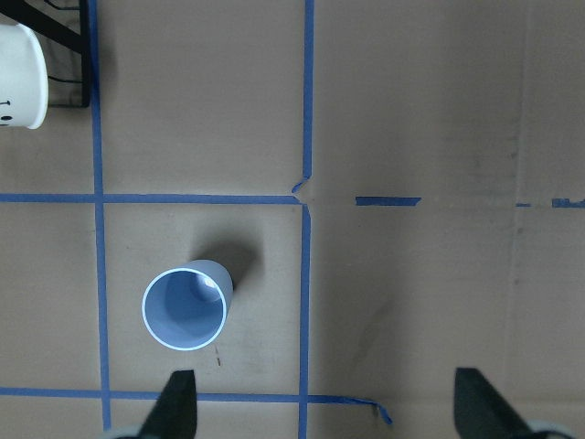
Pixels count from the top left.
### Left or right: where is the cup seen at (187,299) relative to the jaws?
left

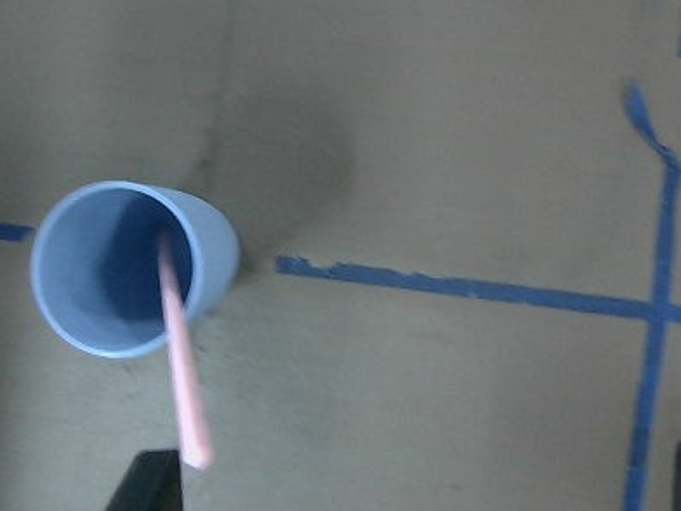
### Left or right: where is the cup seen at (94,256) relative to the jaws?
left

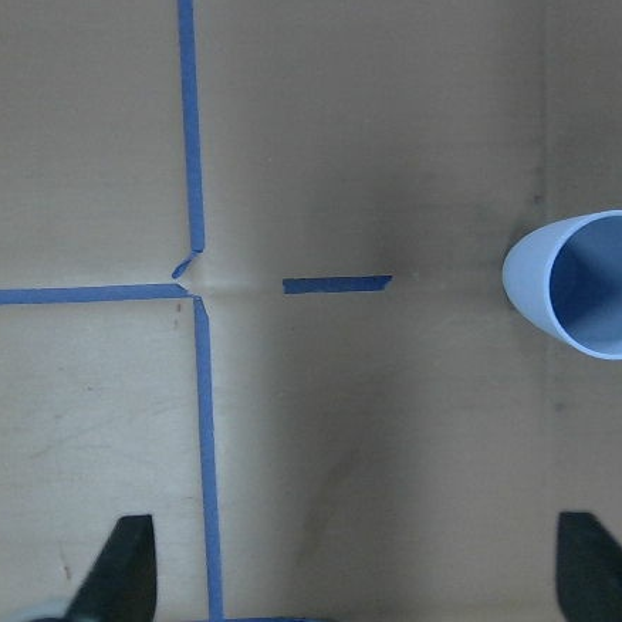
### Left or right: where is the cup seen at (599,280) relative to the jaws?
right

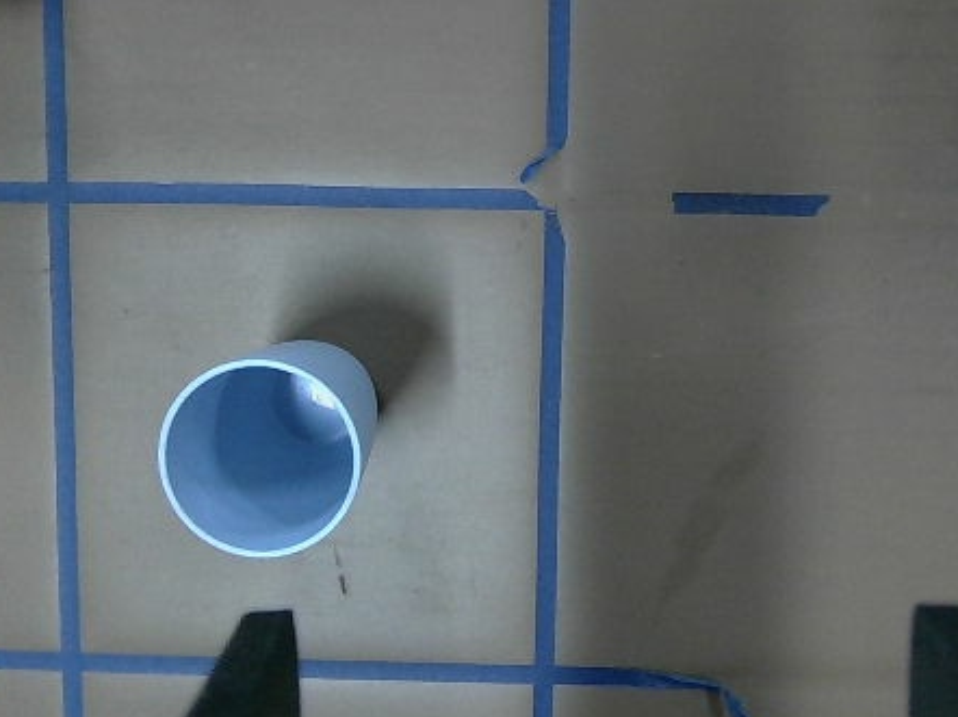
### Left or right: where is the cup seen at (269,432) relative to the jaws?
left

